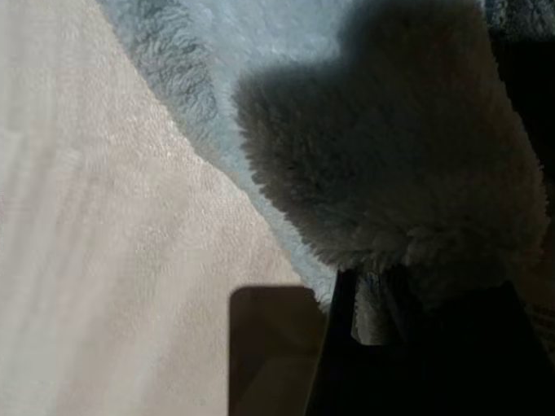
Q1. Who's closer to the camera, the spot at 532,16 or the spot at 91,121? Answer in a sentence.
A1. Between the spot at 532,16 and the spot at 91,121, the one closer to the camera is the spot at 532,16.

Q2. I'd like the distance from the camera to the spot at 107,109. [centimeters] A rough figure will do. Tell me briefly.
A2. The spot at 107,109 sits 15cm from the camera.

Q3. How far is the spot at 129,336 from me, looking through this camera (centimeters)? A rough figure will do. Answer in a sentence.
A3. The range from the camera to the spot at 129,336 is 16cm.

Q4. Along the viewing direction, how far away is the spot at 215,241 (centimeters)? A rough figure will do. Answer in a sentence.
A4. Looking through the camera, the spot at 215,241 is about 15cm away.

Q5. Let me know the depth of the spot at 302,312. [centimeters] A rough figure will do. Answer in a sentence.
A5. From the viewpoint of this photo, the spot at 302,312 is 15cm away.

Q6. Please tell me the depth of the spot at 315,317 as seen from the camera. [centimeters] A rough figure will do. Answer in a sentence.
A6. From the viewpoint of this photo, the spot at 315,317 is 15cm away.

Q7. Using depth, how far is the spot at 107,109 from the spot at 129,336 (centimeters)? A rough figure will do. Answer in a sentence.
A7. As the crow flies, the spot at 107,109 to the spot at 129,336 is 6cm.

